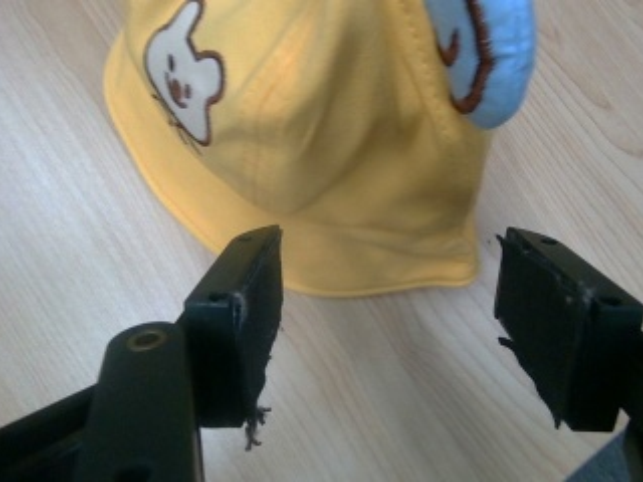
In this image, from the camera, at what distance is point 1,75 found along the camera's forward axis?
0.727ft

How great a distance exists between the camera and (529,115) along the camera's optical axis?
23.5 cm

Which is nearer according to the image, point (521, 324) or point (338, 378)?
point (521, 324)

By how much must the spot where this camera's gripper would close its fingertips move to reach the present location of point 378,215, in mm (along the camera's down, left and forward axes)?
(-16, -6, 50)

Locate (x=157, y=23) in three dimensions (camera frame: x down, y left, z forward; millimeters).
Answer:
(-73, 54, 148)

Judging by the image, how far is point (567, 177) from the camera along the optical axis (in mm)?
232

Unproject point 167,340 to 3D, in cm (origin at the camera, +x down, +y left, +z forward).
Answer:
(1.6, 2.4, 7.0)

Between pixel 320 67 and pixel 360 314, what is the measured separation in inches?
5.18

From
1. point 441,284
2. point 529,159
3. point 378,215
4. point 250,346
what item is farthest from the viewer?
point 529,159

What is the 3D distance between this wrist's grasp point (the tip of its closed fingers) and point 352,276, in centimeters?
9.5

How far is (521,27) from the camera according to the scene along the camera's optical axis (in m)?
0.083

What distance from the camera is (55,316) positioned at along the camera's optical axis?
0.209 metres

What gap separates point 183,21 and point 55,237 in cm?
13.0

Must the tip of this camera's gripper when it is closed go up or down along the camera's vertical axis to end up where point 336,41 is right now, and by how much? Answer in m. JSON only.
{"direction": "up", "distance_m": 0.058}

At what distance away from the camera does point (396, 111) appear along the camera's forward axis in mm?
128

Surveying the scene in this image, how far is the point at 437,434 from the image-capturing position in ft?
0.693

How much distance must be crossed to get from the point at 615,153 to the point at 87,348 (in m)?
0.293

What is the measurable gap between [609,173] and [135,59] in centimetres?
24.2

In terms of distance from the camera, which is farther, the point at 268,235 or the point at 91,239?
the point at 91,239

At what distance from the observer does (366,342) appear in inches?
8.45

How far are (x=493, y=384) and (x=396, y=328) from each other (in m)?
0.057

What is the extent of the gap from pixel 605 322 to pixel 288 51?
0.099m

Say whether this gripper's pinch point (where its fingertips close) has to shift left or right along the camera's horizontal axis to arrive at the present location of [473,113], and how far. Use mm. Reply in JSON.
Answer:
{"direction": "right", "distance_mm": 21}

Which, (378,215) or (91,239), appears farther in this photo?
(91,239)

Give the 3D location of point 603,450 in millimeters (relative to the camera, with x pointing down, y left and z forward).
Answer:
(108, -145, 215)

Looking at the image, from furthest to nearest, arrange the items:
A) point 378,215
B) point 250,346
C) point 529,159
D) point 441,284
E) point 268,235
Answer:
point 529,159 > point 441,284 > point 378,215 > point 268,235 > point 250,346

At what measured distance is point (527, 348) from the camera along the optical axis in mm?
86
